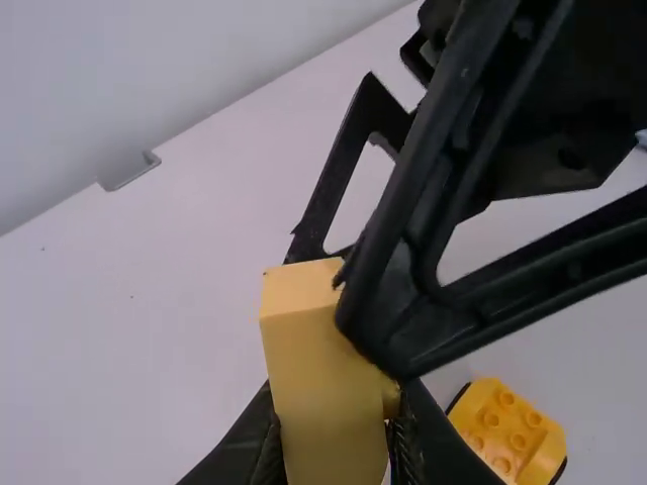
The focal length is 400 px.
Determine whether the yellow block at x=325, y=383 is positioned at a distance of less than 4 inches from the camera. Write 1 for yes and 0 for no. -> 1
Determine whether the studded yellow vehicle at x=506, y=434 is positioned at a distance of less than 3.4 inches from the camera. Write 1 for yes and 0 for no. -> 0
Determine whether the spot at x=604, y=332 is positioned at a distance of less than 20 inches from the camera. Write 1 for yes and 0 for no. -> 1
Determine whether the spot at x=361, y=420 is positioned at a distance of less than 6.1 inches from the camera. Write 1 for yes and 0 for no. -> 1
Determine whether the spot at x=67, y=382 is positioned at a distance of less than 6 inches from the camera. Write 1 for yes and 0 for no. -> 0
